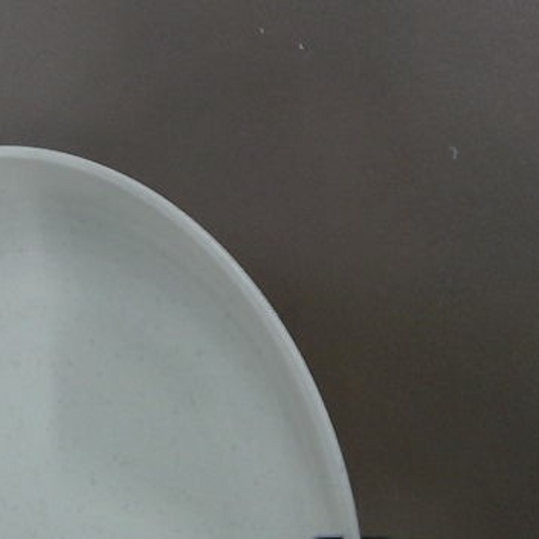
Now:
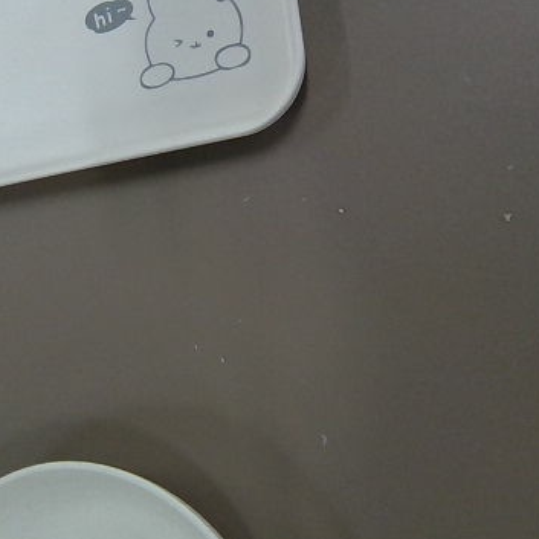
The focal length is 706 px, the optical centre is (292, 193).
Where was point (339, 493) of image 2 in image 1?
[473, 233]
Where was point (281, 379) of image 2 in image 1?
[392, 70]
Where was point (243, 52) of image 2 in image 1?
out of view
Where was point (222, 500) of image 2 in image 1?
[281, 246]
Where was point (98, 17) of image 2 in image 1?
out of view
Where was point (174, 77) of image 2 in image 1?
out of view
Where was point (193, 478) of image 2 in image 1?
[239, 216]
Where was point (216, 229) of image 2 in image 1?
out of view
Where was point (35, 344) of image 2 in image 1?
[23, 39]
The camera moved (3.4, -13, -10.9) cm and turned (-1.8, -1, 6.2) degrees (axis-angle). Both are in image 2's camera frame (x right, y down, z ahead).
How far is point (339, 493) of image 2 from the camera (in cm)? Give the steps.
Same point in image 1: (473, 233)
Lens distortion: small
With the camera's turn undone = (473, 233) rotated by (1.8, 1, -6.2) degrees = (488, 190)
Disparity in y = 190 - 493 = -303 px
Pixels from centre = 190 - 193 = -3 px
Depth = (focal length * move down - pixels from centre * move ahead) / disparity = (706 * (-13) - (-3) * (-10.9)) / (-303) = (-9178 - 32.7) / (-303) = -9210.7 / (-303) = 30.4 cm
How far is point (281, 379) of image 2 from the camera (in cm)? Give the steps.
Same point in image 1: (392, 70)
Lens distortion: small
With the camera's turn undone = (392, 70) rotated by (1.8, 1, -6.2) degrees = (390, 36)
Disparity in y = 36 - 379 = -343 px
Pixels from centre = 36 - 193 = -157 px
Depth = (focal length * move down - pixels from centre * move ahead) / disparity = (706 * (-13) - (-157) * (-10.9)) / (-343) = (-9178 - 1711.3) / (-343) = -10889.3 / (-343) = 31.7 cm
